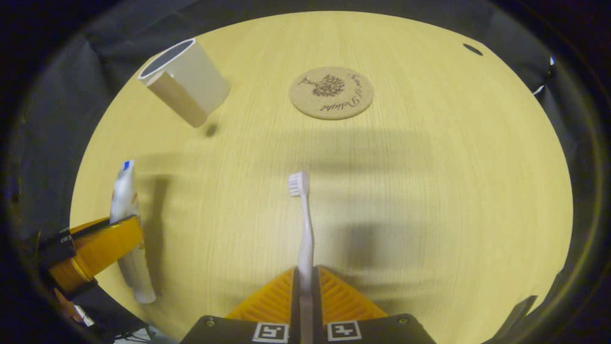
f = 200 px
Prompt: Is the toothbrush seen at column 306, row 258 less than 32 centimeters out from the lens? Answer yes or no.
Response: Yes.

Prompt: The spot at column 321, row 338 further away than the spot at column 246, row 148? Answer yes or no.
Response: No.

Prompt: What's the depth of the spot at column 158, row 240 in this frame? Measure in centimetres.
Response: 16.4

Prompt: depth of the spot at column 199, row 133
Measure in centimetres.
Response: 20.6

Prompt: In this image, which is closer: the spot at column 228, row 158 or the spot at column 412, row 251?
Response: spot at column 412, row 251

